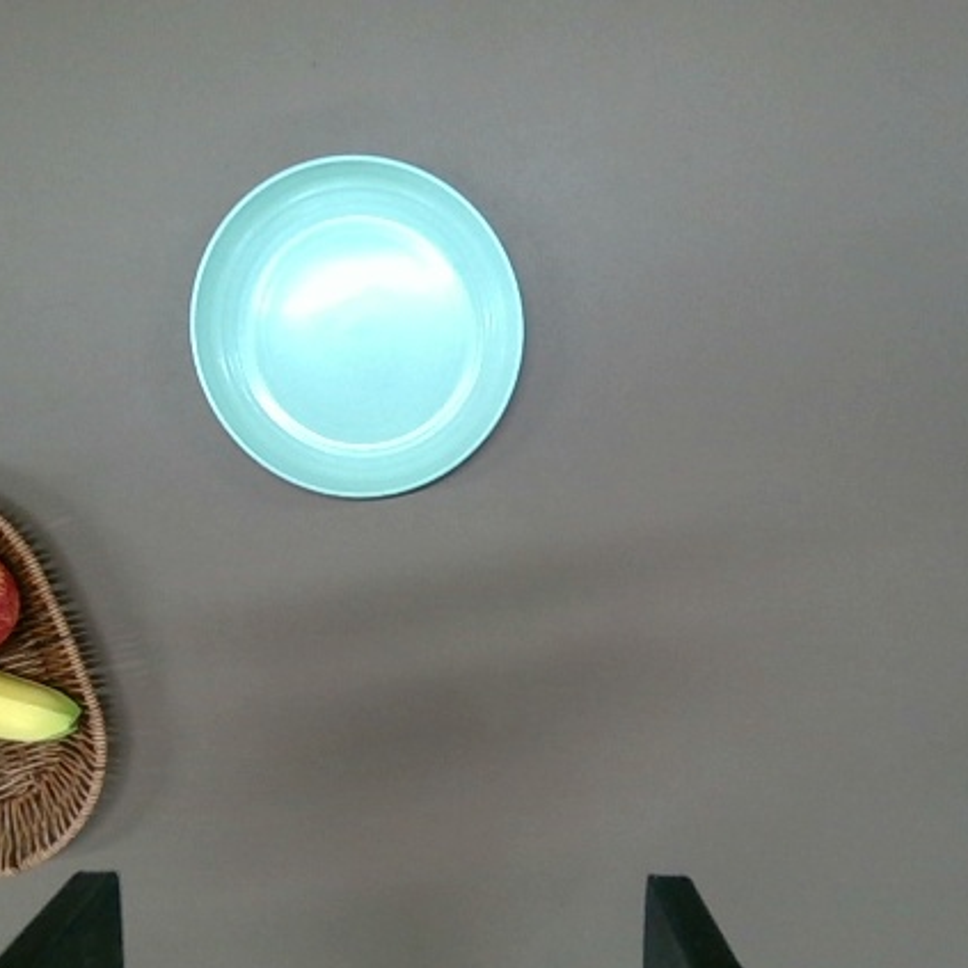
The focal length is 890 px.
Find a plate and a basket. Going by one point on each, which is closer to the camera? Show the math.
Plate: at (355, 298), depth ≈ 54.0 cm
Basket: at (35, 795), depth ≈ 59.8 cm
Comparison: 54.0 < 59.8
Closer to the camera: plate
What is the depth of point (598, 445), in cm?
56.2
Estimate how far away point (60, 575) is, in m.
0.58
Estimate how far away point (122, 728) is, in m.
0.60
